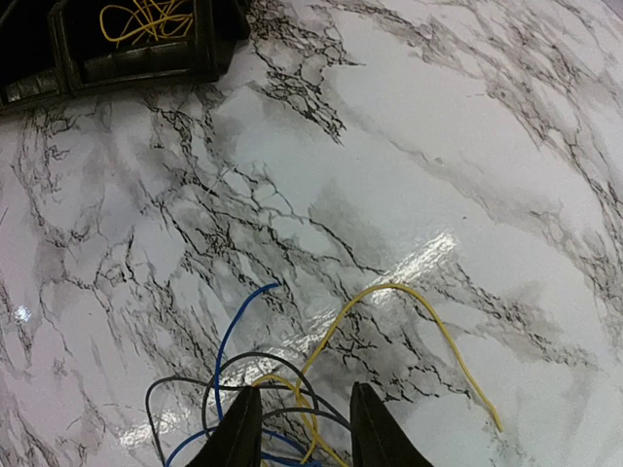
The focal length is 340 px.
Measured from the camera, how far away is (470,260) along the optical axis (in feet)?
0.51

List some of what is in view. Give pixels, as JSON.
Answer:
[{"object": "yellow cable", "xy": [389, 286]}, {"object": "blue cable", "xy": [233, 321]}]

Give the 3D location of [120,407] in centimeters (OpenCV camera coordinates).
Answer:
(-11.1, 10.7, 16.3)

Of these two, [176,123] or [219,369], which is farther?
[176,123]

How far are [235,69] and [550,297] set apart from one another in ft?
0.77

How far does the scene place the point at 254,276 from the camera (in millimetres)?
169

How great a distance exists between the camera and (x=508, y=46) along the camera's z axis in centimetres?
17.8

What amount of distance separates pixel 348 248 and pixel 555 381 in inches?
5.39

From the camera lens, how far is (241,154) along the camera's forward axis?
0.611 ft

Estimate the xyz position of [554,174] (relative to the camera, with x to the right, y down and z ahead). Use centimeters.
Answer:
(14.5, -3.3, 15.5)

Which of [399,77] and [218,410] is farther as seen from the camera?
[399,77]

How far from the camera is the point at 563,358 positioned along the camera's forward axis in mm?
133

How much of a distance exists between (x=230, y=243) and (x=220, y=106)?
0.291ft

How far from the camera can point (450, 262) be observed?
0.510ft

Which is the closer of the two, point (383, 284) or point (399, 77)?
point (383, 284)

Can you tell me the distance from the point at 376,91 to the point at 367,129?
0.089 feet

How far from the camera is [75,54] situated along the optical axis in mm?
170

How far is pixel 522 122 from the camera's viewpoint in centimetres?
16.5
